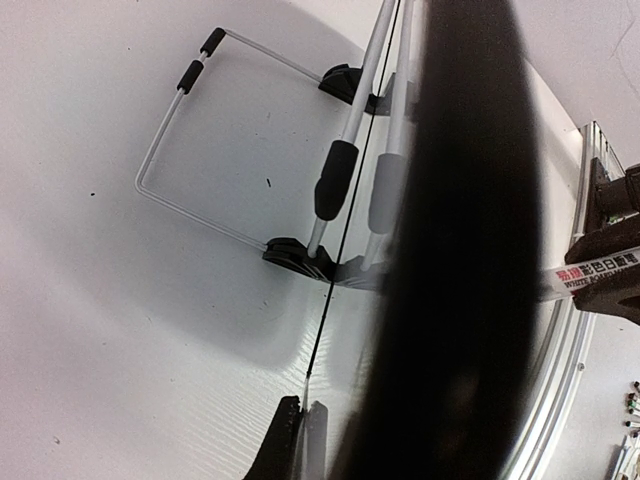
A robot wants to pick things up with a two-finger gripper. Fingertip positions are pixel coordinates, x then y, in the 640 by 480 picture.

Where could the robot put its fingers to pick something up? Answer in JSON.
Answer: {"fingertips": [[198, 35], [231, 50]]}

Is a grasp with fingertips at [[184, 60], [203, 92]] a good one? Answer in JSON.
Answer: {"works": false, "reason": "slips"}

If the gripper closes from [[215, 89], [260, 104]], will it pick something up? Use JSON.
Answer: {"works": false, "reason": "misses"}

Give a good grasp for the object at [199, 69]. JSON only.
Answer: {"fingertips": [[173, 72], [209, 87]]}

